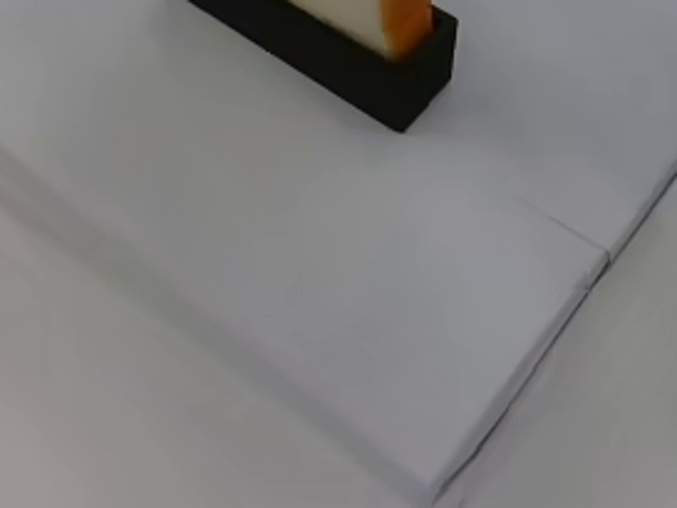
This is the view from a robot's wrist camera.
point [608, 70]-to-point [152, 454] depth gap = 5.5 centimetres
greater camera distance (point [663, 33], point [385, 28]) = Point [663, 33]
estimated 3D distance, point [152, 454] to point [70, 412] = 4.5 centimetres
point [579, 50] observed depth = 28.4 centimetres
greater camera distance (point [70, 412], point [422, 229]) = Point [70, 412]
